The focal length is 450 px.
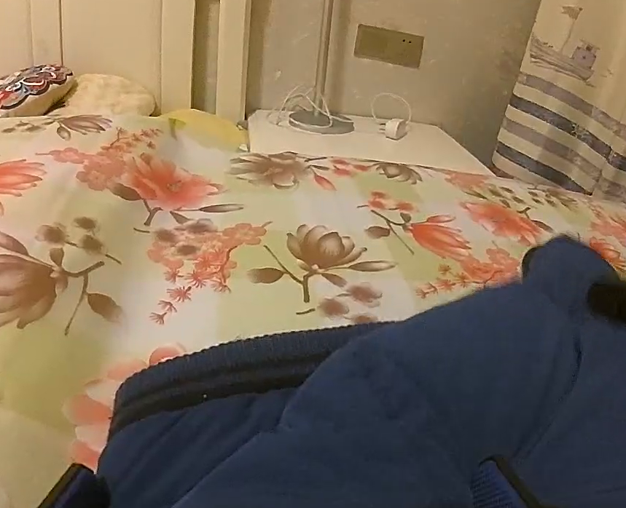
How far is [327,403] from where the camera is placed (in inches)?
5.01

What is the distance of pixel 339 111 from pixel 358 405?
1.076 meters

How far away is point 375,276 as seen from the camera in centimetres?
27.8

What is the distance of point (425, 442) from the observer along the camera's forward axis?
0.390ft

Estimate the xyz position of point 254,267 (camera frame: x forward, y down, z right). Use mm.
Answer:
(269, 8, -35)

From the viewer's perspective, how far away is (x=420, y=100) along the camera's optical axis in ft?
3.730

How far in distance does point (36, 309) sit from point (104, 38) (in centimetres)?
94.9

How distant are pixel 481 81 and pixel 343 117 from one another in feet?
1.357

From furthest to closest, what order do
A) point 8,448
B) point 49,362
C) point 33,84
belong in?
point 33,84, point 49,362, point 8,448

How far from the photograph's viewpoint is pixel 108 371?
0.184 m

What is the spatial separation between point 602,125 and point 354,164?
2.299ft

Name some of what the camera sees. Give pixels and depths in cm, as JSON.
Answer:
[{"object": "patterned pillow", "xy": [10, 89], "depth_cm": 64.7}, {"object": "bed", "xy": [10, 271], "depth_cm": 18.8}, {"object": "white nightstand", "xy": [360, 137], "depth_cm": 97.3}, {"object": "dark blue padded jacket", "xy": [433, 461], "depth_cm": 11.3}]

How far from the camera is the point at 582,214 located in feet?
1.464

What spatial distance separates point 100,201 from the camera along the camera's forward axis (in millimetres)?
272

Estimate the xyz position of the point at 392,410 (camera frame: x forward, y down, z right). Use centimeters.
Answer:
(12.6, 4.6, 2.4)

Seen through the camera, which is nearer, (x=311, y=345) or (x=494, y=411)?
(x=494, y=411)

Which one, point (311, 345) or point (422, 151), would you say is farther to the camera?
point (422, 151)

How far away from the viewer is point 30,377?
155mm
